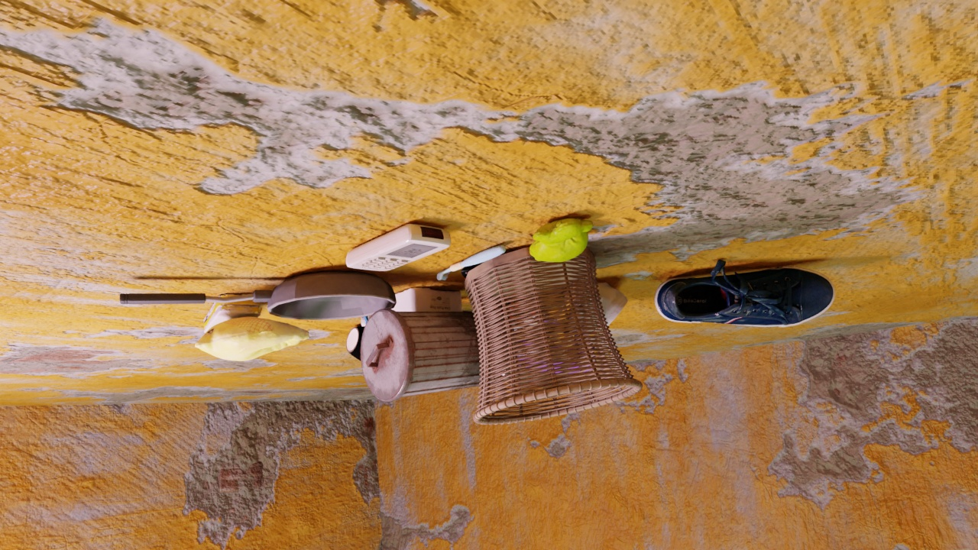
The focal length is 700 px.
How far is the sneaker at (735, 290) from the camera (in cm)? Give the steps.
Opposite edges: (658, 288), (832, 298)
True size across the line of sight ≈ 28.7 cm
Apparent size = √((832 - 658)² + (298 - 288)²) = 174 px
Depth = focal length · true size / apparent size = 700 · 28.7 / 174 = 115.5 cm
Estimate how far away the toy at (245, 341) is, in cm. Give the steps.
Opposite edges: (198, 339), (307, 338)
True size across the line of sight ≈ 16.0 cm
Apparent size = √((307 - 198)² + (339 - 338)²) = 109 px
Depth = focal length · true size / apparent size = 700 · 16.0 / 109 = 102.8 cm
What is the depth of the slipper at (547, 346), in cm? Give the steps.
Opposite edges: (512, 352), (589, 352)
True size across the line of sight ≈ 13.0 cm
Apparent size = 589 - 512 = 77 px
Depth = focal length · true size / apparent size = 700 · 13.0 / 77 = 118.2 cm
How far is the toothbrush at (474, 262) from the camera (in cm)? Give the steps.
Opposite edges: (436, 277), (505, 246)
True size across the line of sight ≈ 10.1 cm
Apparent size = √((505 - 436)² + (277 - 246)²) = 76 px
Depth = focal length · true size / apparent size = 700 · 10.1 / 76 = 93.0 cm
